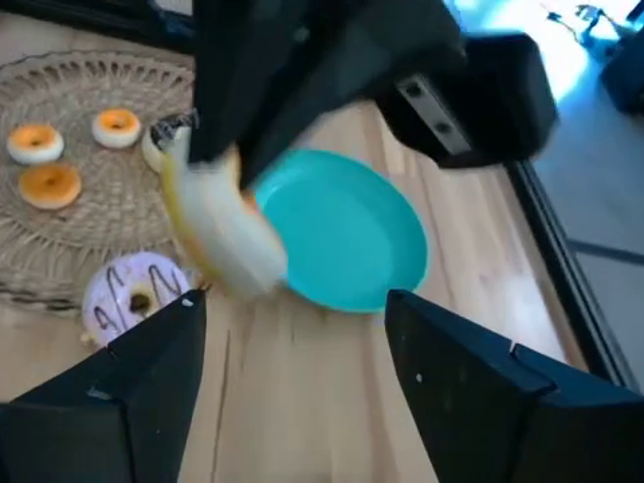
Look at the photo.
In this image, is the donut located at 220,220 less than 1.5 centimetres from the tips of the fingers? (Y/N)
N
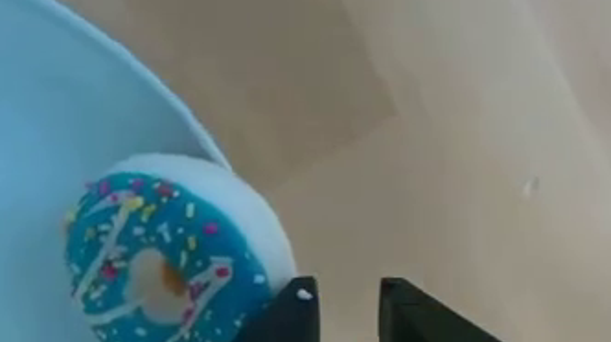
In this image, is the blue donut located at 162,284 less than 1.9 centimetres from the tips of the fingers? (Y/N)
N
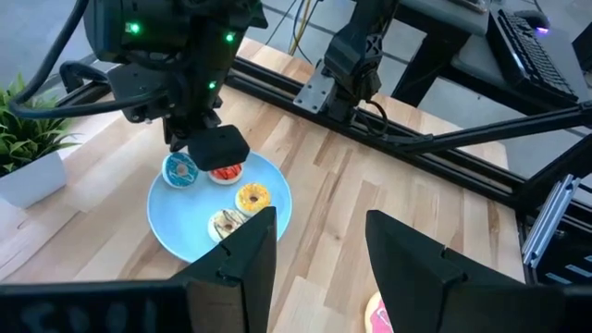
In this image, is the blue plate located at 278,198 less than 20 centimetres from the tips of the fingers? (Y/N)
N
